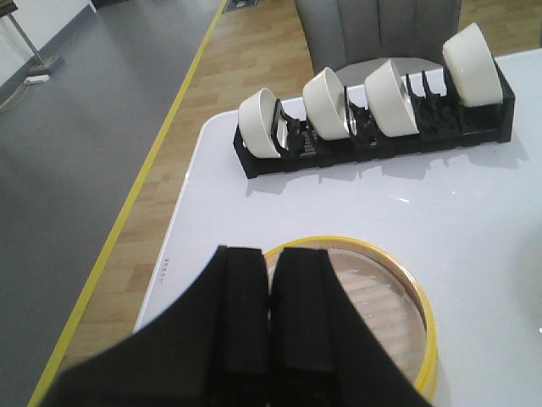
Query: What's the camera's distance to the spot at pixel 336,345? I need it in centimetres.
Result: Approx. 7.7 centimeters
Query: What's the distance between the spot at pixel 456,186 and the basket at 385,309? I need it in centimetres.
Result: Approx. 21.6 centimeters
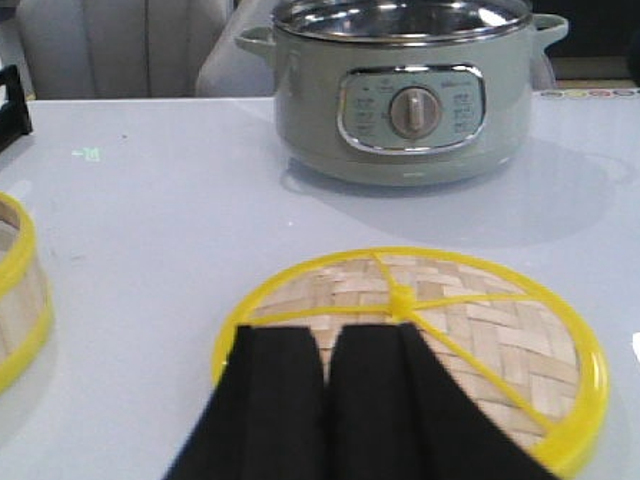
Query: What's the camera's distance to the spot at pixel 238,30? I need it in centimetres.
Result: Approx. 97.2 centimeters
Query: What's the distance between the spot at pixel 179,63 and the flat woven lid at 467,340? I need it in centimetres.
Result: Approx. 122.8 centimeters
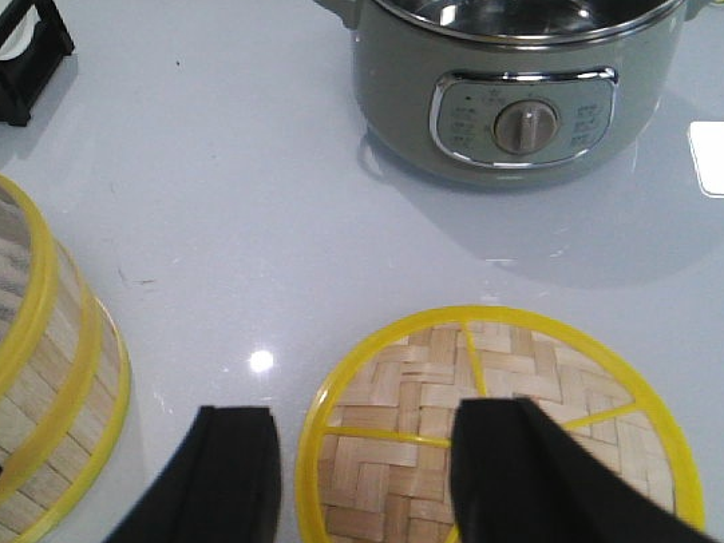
Query: What's the camera's distance to the spot at pixel 184,71? I need it in centimetres.
Result: Approx. 63.6 centimeters
Query: What's the distance between the spot at pixel 696,130 and the spot at pixel 561,191? I need it in centimetres.
Result: Approx. 13.7 centimeters
